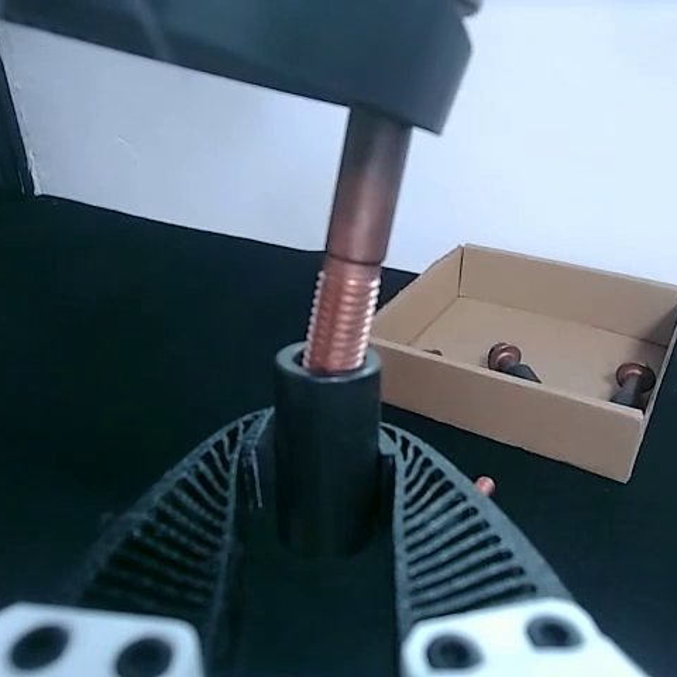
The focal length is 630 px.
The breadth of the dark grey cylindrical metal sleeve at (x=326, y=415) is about 0.018 m.
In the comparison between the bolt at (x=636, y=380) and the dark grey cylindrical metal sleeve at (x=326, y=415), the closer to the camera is the dark grey cylindrical metal sleeve.
